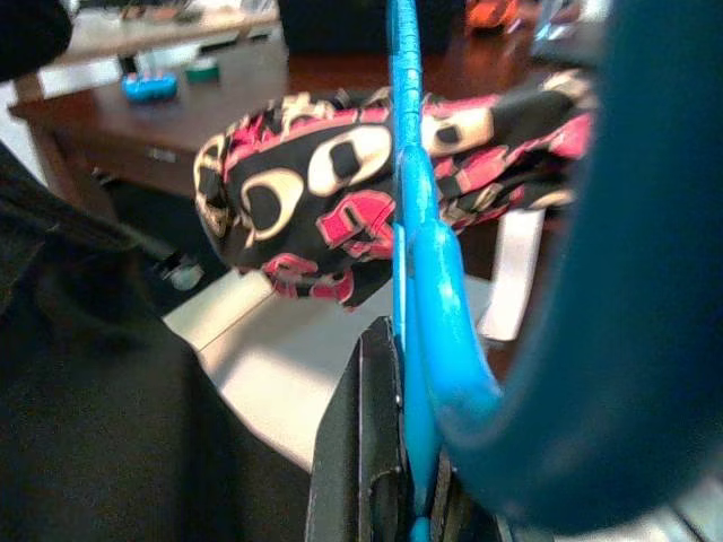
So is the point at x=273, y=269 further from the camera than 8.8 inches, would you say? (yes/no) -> yes
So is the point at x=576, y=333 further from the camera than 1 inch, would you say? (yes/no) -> yes
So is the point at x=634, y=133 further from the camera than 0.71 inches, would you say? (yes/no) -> yes
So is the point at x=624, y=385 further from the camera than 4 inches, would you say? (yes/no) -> no
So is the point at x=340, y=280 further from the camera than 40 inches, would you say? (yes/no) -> no
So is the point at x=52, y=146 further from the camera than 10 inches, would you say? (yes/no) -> yes
